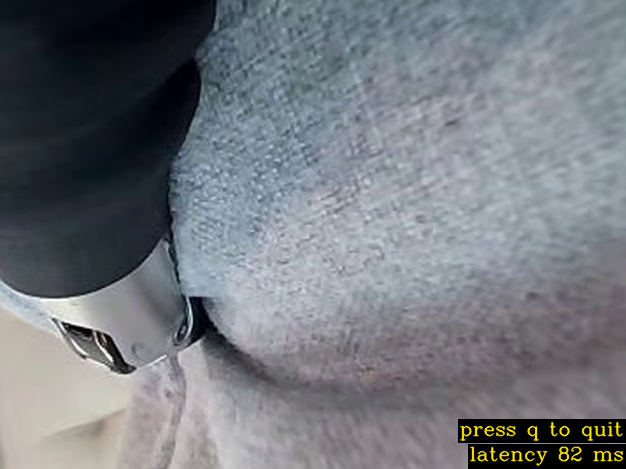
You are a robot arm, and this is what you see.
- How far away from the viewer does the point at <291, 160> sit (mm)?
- 61 mm.
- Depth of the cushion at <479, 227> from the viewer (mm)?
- 56 mm.
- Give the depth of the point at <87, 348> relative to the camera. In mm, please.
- 85 mm.
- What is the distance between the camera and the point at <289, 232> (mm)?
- 65 mm.
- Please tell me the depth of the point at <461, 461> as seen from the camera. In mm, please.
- 59 mm.
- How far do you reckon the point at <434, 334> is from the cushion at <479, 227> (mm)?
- 14 mm.
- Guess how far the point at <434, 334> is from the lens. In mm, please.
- 63 mm.
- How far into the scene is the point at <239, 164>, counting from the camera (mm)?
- 63 mm.
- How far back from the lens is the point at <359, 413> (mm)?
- 68 mm.
